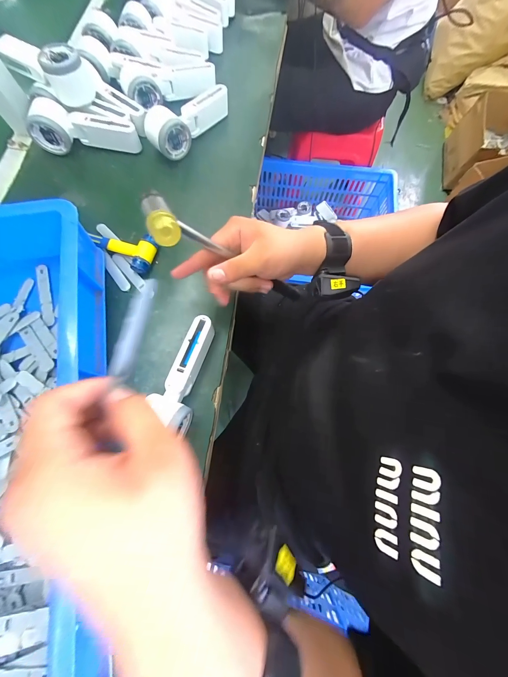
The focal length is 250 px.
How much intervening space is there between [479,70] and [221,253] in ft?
6.955

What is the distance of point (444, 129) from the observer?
150.1 cm

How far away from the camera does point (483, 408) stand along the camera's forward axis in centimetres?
16.7

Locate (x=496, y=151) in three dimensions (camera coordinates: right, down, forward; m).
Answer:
(1.076, -0.829, 1.122)

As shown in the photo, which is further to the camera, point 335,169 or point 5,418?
point 335,169

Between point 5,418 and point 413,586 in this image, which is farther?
point 5,418

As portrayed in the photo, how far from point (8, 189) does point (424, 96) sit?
7.418 feet

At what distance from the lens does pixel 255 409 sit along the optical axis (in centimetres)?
44.6

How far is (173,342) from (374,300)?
0.879 feet

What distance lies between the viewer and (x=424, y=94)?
1576 millimetres

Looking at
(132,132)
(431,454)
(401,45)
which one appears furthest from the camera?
(401,45)

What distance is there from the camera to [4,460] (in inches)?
11.31

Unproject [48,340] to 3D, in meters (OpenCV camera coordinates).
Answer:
(-0.270, 0.002, 0.334)

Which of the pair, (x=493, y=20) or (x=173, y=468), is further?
(x=493, y=20)

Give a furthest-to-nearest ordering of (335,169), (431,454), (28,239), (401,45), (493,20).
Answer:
(493,20) > (335,169) > (401,45) > (28,239) > (431,454)

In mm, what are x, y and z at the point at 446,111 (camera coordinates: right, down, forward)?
(1146, -1350, 1505)

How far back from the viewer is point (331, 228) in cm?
32.4

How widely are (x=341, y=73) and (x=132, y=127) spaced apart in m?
0.740

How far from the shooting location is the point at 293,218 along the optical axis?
1.020 metres

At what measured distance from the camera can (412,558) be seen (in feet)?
0.550

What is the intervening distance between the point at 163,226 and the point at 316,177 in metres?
0.942

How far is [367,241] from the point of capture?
0.352m

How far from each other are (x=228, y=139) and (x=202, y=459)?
56.5 centimetres
